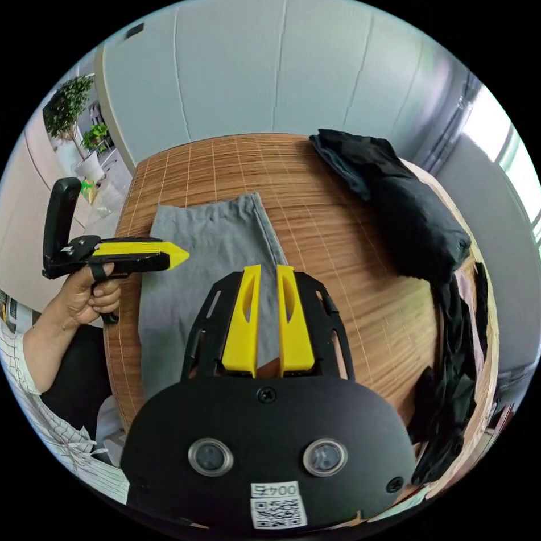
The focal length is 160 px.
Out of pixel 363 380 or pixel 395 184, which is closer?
pixel 363 380

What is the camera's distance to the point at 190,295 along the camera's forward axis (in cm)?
22.6

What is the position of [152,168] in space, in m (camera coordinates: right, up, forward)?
(-0.342, 0.300, 0.329)

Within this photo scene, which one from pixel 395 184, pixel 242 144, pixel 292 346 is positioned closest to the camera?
pixel 292 346

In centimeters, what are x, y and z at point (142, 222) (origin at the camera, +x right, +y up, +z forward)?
(-27.6, 10.5, 26.8)

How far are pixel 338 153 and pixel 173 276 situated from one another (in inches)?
19.69

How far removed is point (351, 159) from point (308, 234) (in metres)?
0.269

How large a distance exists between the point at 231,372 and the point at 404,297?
0.372 m

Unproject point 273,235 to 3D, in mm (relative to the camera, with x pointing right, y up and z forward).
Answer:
(5, 62, 277)

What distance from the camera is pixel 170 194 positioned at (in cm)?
30.3

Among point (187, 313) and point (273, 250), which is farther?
point (273, 250)

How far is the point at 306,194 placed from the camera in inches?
13.51

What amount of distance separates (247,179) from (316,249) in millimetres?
231

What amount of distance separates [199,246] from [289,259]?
158 millimetres

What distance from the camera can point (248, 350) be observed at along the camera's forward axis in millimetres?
64

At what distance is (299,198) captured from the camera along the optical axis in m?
0.335

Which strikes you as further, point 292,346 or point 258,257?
point 258,257

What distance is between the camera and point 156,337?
19.2 centimetres

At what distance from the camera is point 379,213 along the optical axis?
32.2cm

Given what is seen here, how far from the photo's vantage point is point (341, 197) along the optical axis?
0.356 meters

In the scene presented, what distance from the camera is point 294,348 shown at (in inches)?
2.52

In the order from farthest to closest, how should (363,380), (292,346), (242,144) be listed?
(242,144) > (363,380) > (292,346)

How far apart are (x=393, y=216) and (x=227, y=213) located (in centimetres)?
35.6
